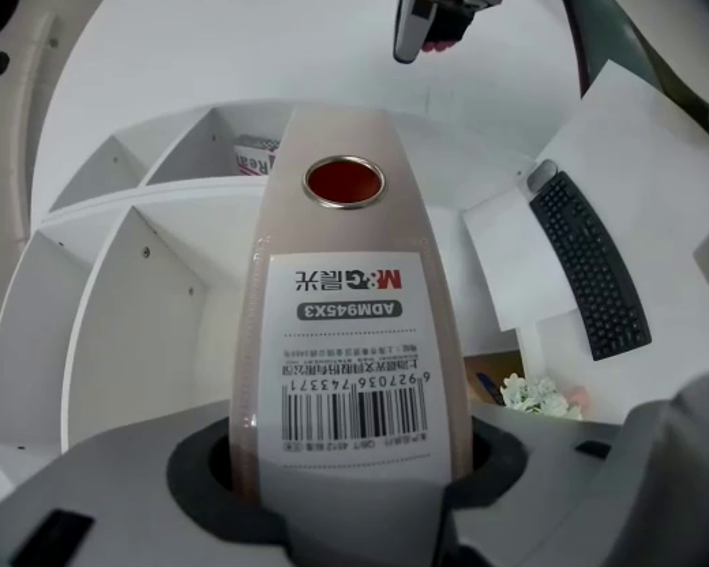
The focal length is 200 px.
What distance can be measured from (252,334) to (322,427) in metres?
0.035

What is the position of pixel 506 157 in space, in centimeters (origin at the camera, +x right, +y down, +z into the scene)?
(41.3, -34.6, 43.9)

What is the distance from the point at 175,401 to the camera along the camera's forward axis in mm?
237

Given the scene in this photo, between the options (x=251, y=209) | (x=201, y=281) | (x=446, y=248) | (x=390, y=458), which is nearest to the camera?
(x=390, y=458)

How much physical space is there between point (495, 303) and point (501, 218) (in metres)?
0.261

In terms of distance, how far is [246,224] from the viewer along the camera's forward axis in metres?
0.235

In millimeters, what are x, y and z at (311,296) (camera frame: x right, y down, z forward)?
(-14, 4, 66)

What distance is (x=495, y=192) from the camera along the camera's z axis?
55.0cm

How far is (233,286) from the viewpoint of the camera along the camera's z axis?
0.372 meters

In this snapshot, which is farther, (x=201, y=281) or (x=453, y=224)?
(x=453, y=224)

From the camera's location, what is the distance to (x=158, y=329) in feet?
0.738

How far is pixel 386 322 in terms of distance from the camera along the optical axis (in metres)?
0.065

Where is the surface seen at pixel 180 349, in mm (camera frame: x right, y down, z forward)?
(-293, 110, 273)

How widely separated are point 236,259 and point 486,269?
627 mm

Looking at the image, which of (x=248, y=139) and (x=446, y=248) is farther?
(x=446, y=248)

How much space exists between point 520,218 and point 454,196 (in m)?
0.206

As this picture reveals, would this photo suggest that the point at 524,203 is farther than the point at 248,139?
Yes

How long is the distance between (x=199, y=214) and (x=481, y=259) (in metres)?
0.673

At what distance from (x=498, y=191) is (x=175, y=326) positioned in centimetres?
87.0

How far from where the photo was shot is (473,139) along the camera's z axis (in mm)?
408

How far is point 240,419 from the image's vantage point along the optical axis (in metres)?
0.049

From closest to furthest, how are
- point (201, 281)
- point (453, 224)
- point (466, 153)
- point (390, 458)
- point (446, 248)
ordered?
point (390, 458) → point (201, 281) → point (466, 153) → point (453, 224) → point (446, 248)

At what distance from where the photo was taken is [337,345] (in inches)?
2.37
